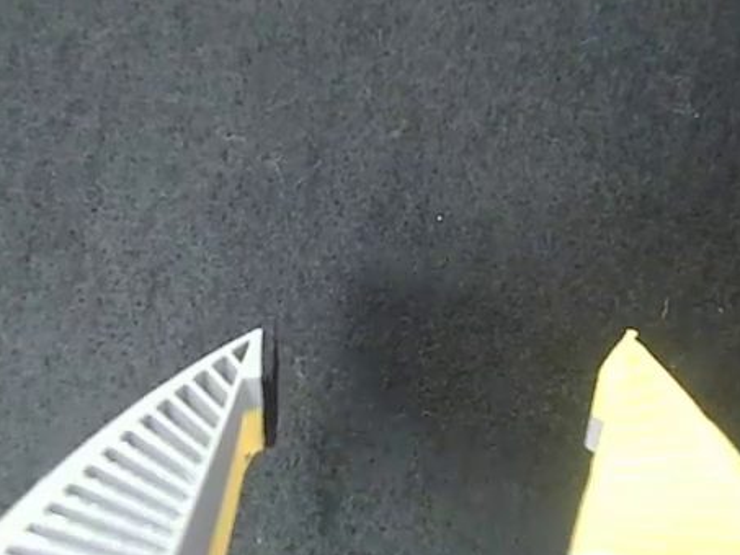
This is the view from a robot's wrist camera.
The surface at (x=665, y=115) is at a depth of 145 millimetres.
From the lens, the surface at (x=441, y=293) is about 147 millimetres away.
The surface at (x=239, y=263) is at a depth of 146 millimetres.
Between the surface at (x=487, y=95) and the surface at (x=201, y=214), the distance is 60 millimetres.
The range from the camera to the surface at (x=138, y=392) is 148 millimetres.
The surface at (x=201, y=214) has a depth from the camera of 145 millimetres.
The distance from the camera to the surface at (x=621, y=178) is 146 millimetres.
